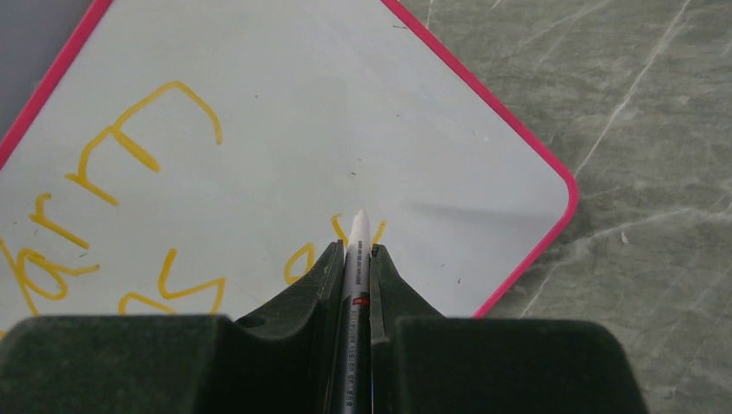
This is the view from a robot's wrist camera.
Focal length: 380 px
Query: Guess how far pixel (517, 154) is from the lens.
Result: 0.225 metres
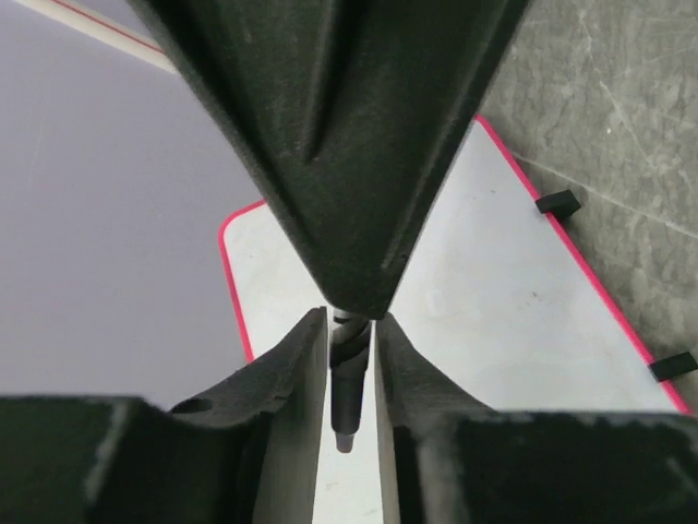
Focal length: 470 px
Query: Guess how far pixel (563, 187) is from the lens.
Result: 0.407 metres
